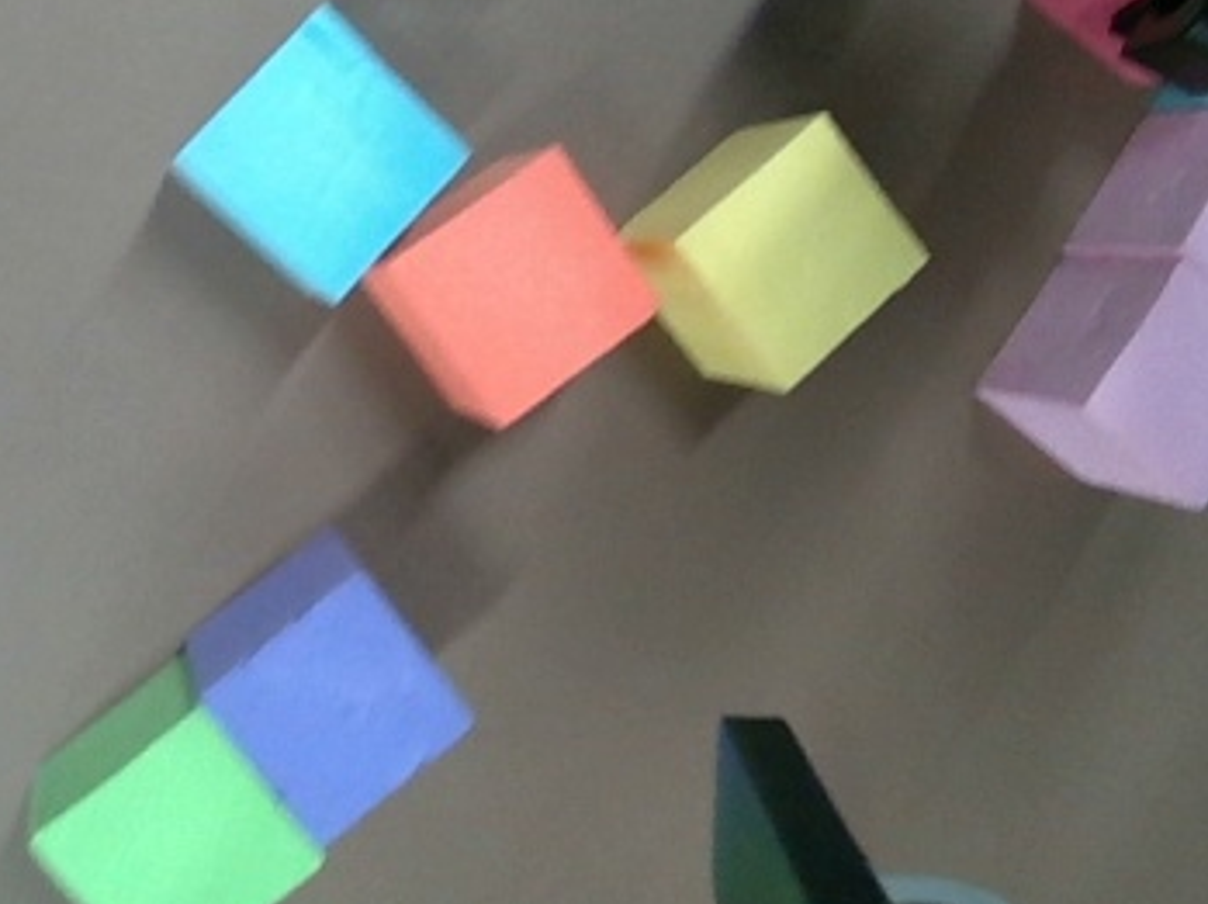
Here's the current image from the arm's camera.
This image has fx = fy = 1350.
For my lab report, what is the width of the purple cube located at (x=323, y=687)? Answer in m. 0.057 m
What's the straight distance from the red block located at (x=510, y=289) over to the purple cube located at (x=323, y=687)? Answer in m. 0.127 m
